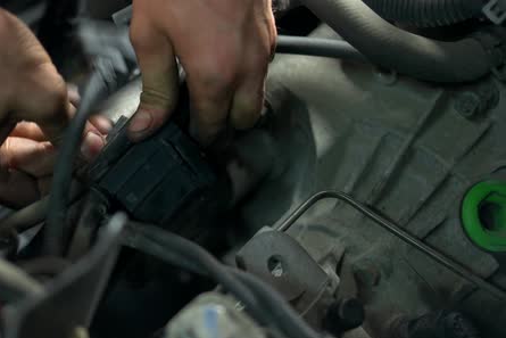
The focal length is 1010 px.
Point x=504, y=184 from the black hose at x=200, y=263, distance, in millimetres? approx. 243 millimetres
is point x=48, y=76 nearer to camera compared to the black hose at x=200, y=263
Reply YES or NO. NO
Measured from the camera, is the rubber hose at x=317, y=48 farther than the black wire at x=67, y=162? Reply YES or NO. YES
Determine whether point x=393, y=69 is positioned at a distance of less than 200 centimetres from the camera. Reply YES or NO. YES
